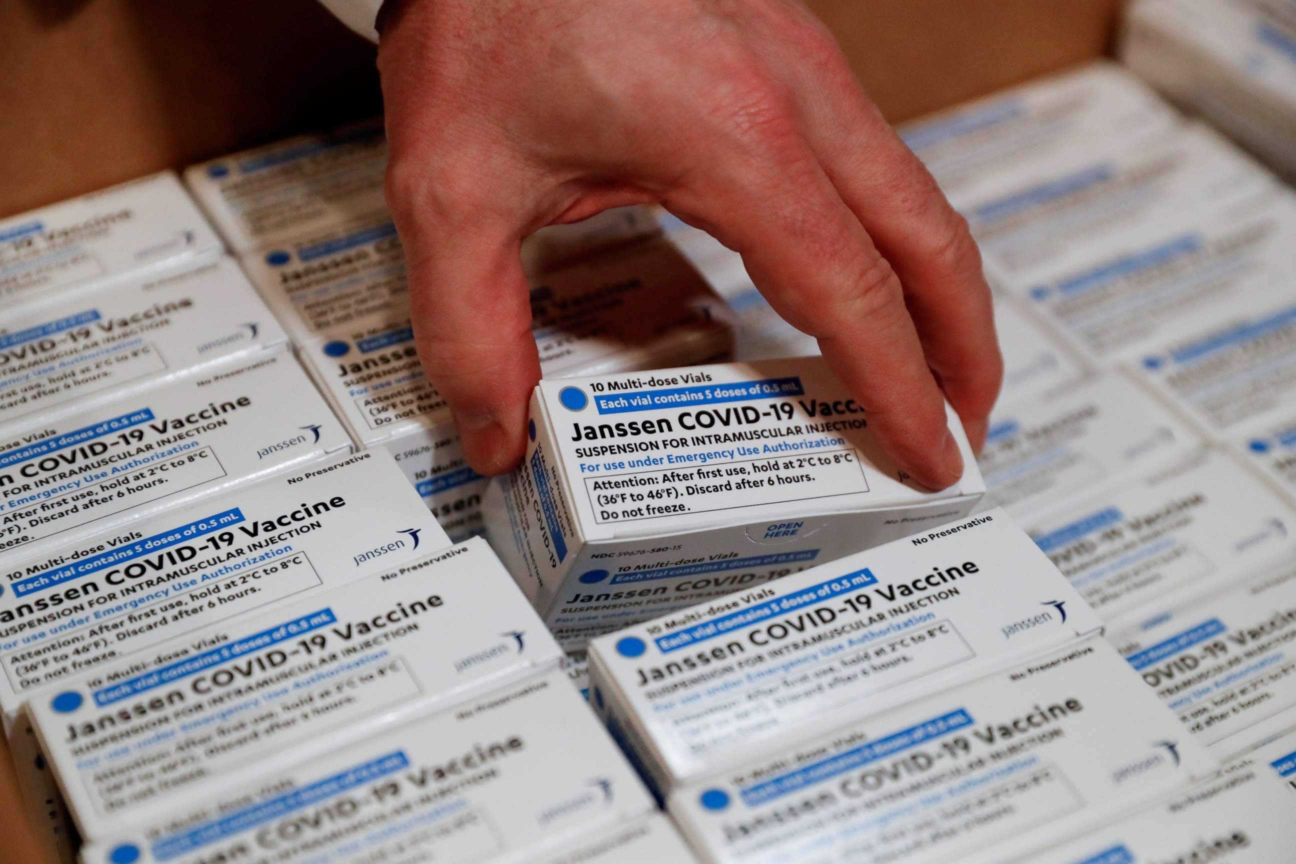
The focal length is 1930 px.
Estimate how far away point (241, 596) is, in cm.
36.0
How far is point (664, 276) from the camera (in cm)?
43.5
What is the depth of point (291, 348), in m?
0.419
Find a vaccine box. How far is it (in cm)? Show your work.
Pixel: (285, 685)
Edges: (52, 763), (526, 604)
Span in pixels = sqrt((526 - 52)^2 + (763 - 604)^2) = 500 px
Physical span: about 8.9 cm
Distance from the camera = focal length * physical span / span in pixels = 1930 * 8.9 / 500 = 34.4 cm
